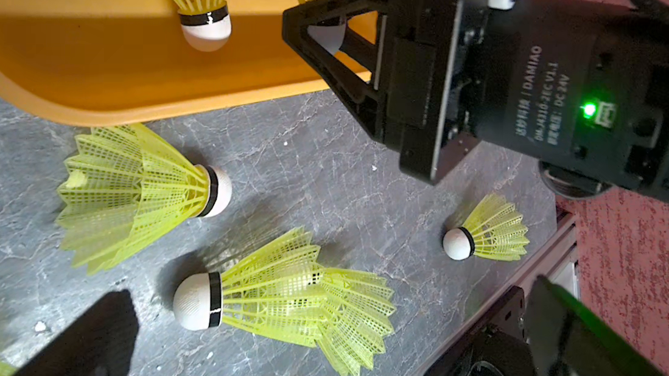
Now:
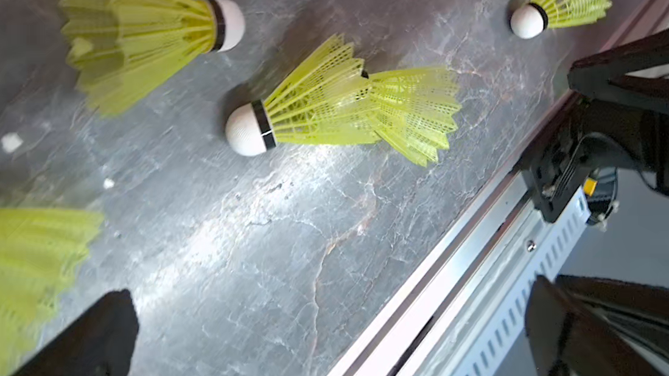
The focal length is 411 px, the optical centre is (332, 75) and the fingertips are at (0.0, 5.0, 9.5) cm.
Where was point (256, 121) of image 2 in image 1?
[209, 296]
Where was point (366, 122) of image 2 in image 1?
[309, 327]
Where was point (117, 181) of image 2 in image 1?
[50, 325]
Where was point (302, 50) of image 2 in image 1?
[267, 226]
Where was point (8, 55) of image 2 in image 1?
[6, 172]
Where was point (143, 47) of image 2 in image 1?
[142, 194]
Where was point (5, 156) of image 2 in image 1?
out of view
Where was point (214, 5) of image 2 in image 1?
[212, 173]
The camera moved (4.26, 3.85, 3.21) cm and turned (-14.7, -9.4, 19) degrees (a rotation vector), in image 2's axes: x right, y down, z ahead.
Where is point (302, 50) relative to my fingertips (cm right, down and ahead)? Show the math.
Match in image 1: (267, 226)
Lens distortion: small, but non-square pixels can throw off triangulation
Depth by eye ≈ 26.0 cm
Right of the camera = (x - centre x) * depth / focal length = (302 - 332) * 26.0 / 411 = -1.9 cm
Down from the camera = (y - centre y) * depth / focal length = (50 - 75) * 26.0 / 411 = -1.6 cm
From the fingertips = (right, down, depth) - fingertips = (-1.9, -1.6, 26.0) - (0.0, 5.0, 9.5) = (-1.9, -6.6, 16.5) cm
Would closing now pinch that exact spot? no
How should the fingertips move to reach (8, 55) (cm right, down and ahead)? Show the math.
Match in image 1: (6, 172)
Lens distortion: small
With the camera's turn undone = (6, 172) rotated by (14.7, 9.4, -19) degrees = (141, 138)
Disparity in x = 141 - 8 = 133 px
Pixels from centre = 141 - 332 = -191 px
Depth = (focal length * move right - pixels from centre * move ahead) / disparity = (411 * 4.26 - (-191) * 3.21) / 133 = (1750.86 - (-613.11)) / 133 = 2363.97 / 133 = 17.8 cm
Right of the camera = (x - centre x) * depth / focal length = (8 - 332) * 17.8 / 411 = -14.0 cm
Down from the camera = (y - centre y) * depth / focal length = (55 - 75) * 17.8 / 411 = -0.9 cm
From the fingertips = (right, down, depth) - fingertips = (-14.0, -0.9, 17.8) - (0.0, 5.0, 9.5) = (-14.0, -5.9, 8.3) cm
Would closing now pinch that exact spot? no
